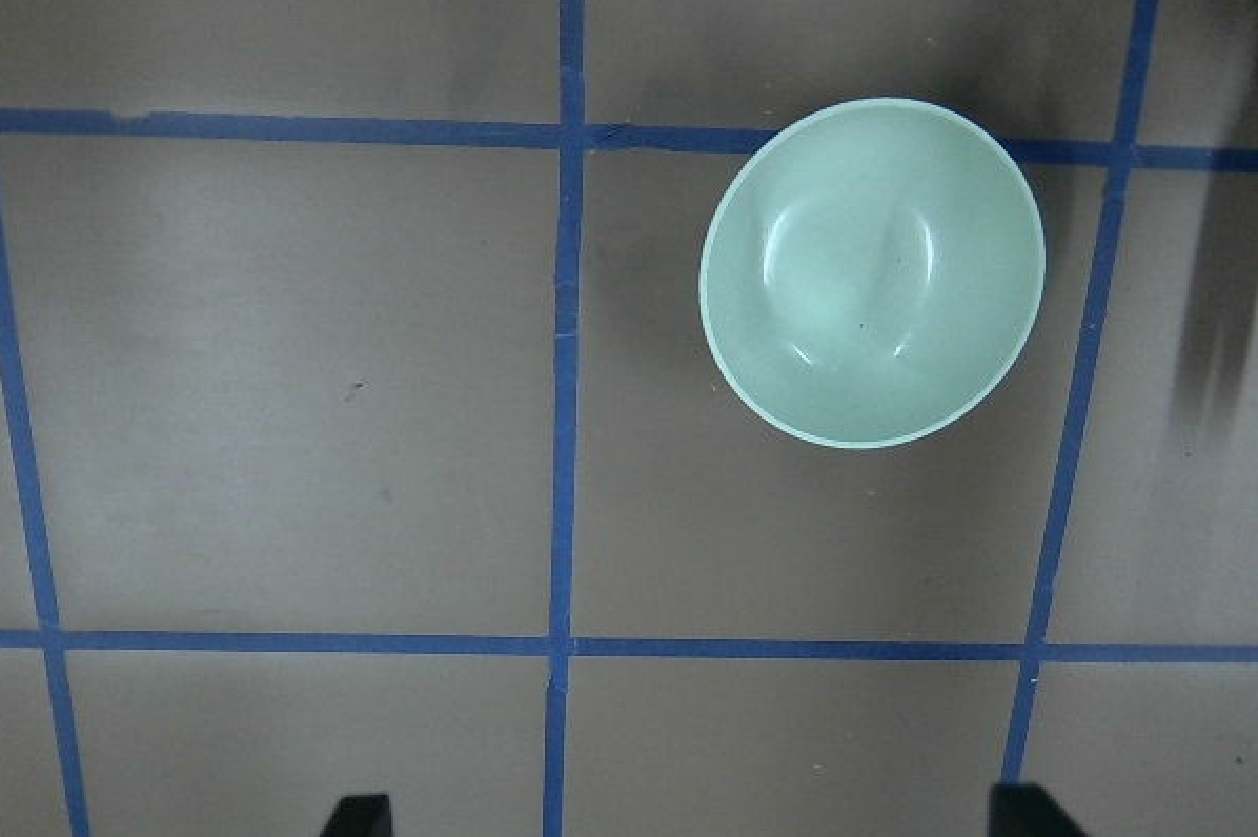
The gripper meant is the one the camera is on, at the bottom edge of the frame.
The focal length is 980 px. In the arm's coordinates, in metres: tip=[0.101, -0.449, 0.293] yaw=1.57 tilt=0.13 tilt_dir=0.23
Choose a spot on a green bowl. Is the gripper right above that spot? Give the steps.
Green bowl: pixel (871, 257)
Spot straight below the gripper: (620, 432)
Offset right in the image ≈ 0.112 m
Offset up in the image ≈ 0.077 m
Image right, in the arm's axes = (cos(yaw), sin(yaw)) = (cos(1.57), sin(1.57)) = (0.001, 1.000)
Image up, in the arm's axes = (-sin(yaw), cos(yaw)) = (-1.000, 0.001)
Move = offset right × image right + offset up × image up = 0.112 × (0.001, 1.000) + 0.077 × (-1.000, 0.001) = (-0.077, 0.112) m
Target = tip + move = (0.101, -0.449) + (-0.077, 0.112) = (0.024, -0.337) m
Distance to move = √((-0.077)² + 0.112²) = 0.136 m
Lined up (within 0.02 m)? 0.136 ≥ 0.02, so no
